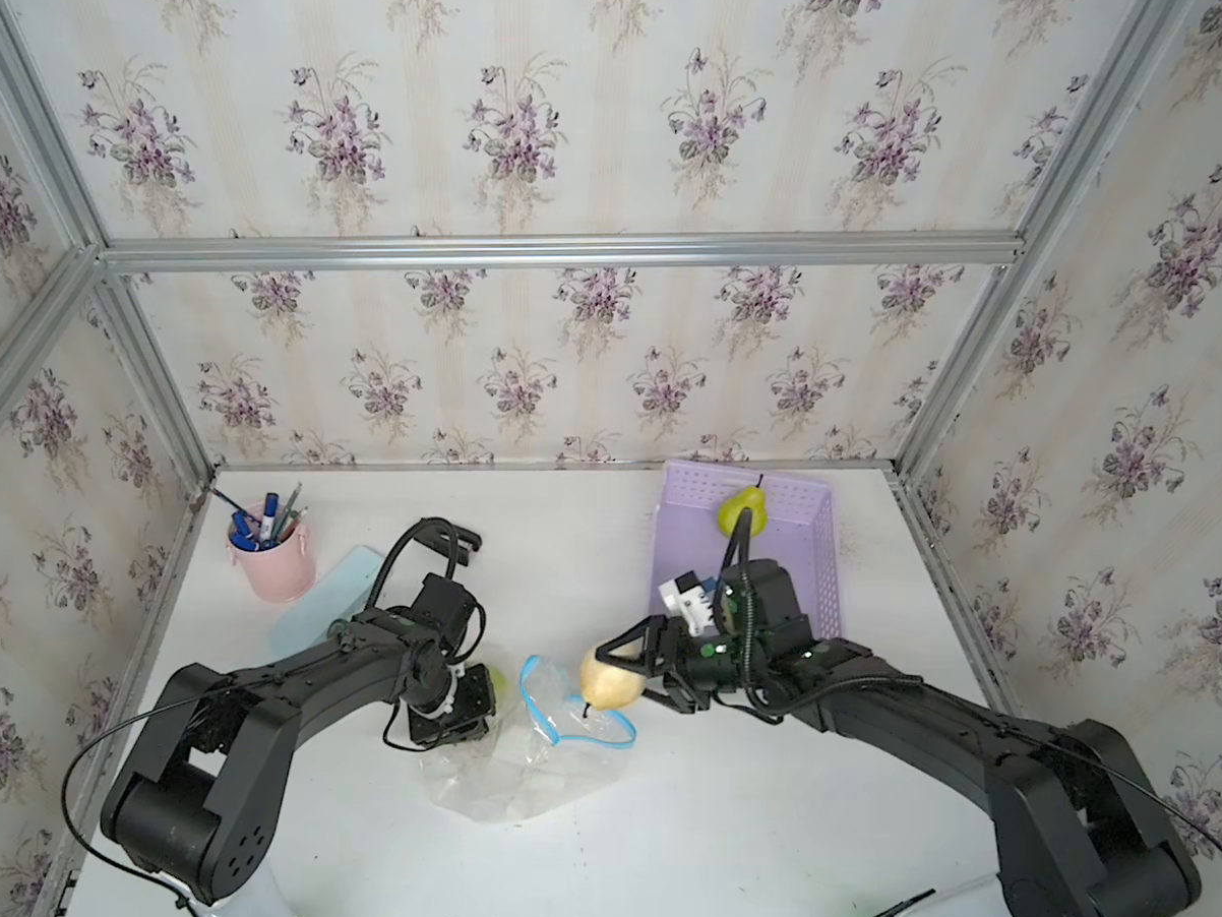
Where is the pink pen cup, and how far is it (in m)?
(282, 570), 1.028 m
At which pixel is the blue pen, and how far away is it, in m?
(271, 500), 1.017 m
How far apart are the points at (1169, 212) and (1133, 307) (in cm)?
9.8
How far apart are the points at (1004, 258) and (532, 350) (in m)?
0.643
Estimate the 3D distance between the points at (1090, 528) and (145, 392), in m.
1.280
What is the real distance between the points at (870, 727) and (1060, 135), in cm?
77.8
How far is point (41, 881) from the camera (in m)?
0.857
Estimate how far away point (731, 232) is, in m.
0.977
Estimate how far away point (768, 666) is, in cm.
70.3
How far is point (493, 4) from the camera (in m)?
0.787
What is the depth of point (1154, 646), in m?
0.813
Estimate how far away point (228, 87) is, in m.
0.832
